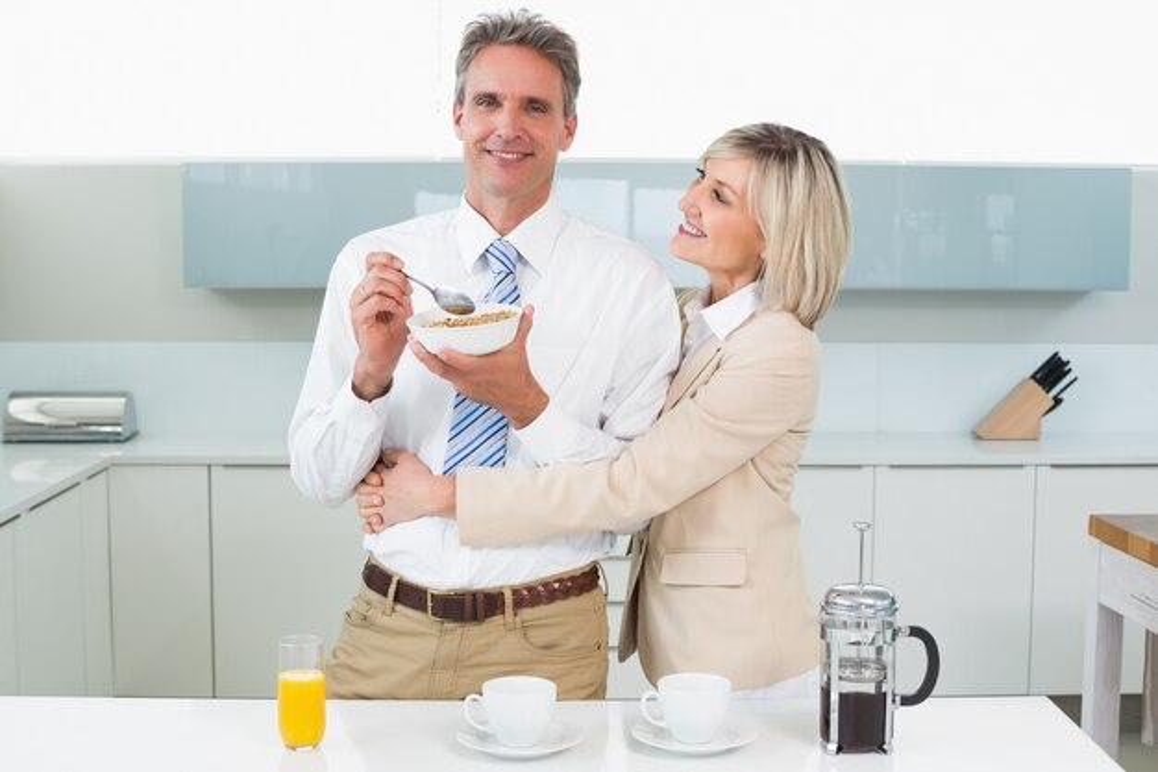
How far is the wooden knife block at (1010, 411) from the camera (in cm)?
454.7
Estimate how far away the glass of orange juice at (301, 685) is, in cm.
180.1
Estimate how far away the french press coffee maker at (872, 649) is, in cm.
179.7
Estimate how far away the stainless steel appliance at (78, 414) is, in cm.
445.7
